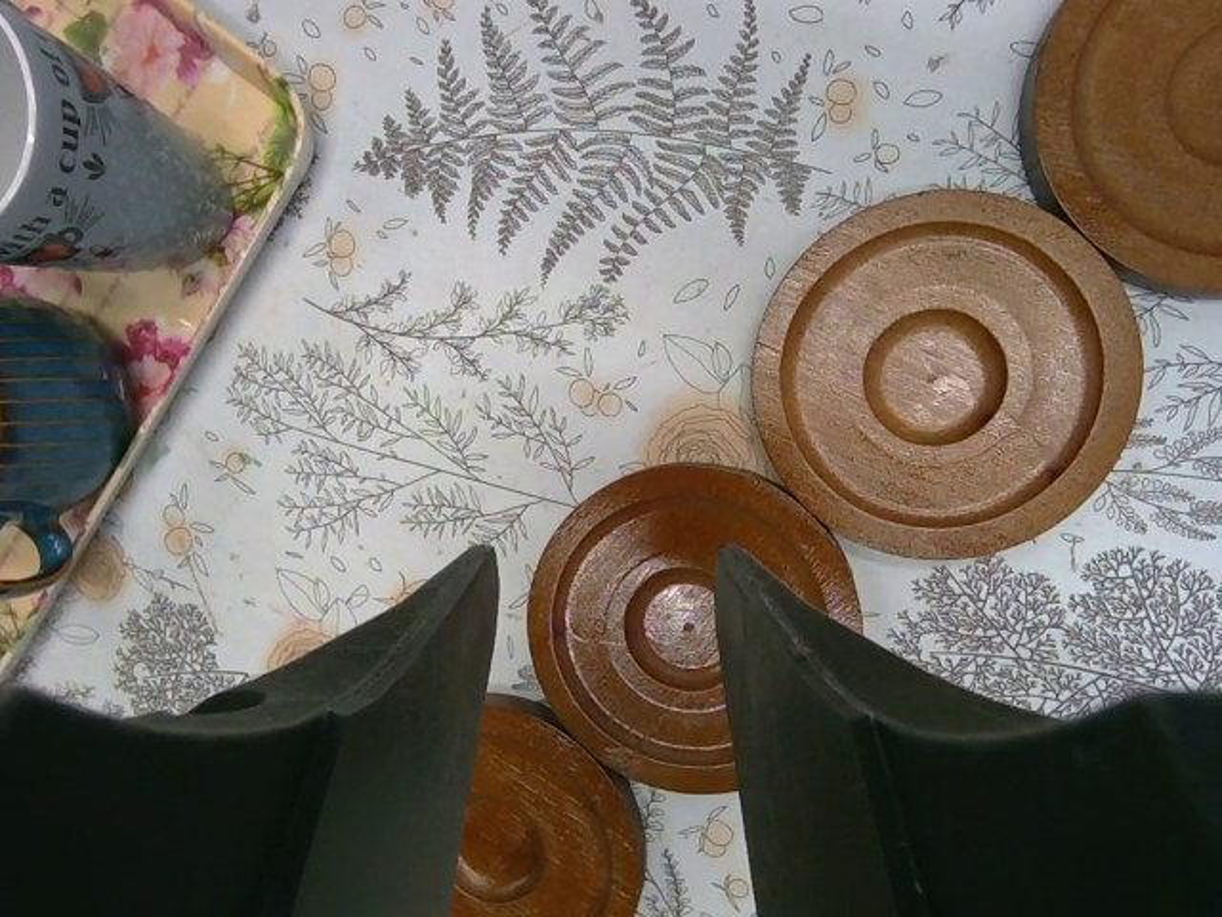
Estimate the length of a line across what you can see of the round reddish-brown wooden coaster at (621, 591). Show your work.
Actual size ~ 10.8 cm
Opposite edges: (581, 740), (779, 490)
Apparent size = sqrt((779 - 581)**2 + (740 - 490)**2) = 319 px
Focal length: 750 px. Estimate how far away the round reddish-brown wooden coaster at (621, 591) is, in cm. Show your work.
Distance from the camera = focal length * actual size / apparent size = 750 * 10.8 / 319 = 25.4 cm
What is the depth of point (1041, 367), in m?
0.217
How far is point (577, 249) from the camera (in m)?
0.253
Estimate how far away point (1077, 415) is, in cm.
21.5
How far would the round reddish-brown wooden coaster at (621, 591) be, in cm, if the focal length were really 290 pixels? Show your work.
Distance from the camera = focal length * actual size / apparent size = 290 * 10.8 / 319 = 9.8 cm
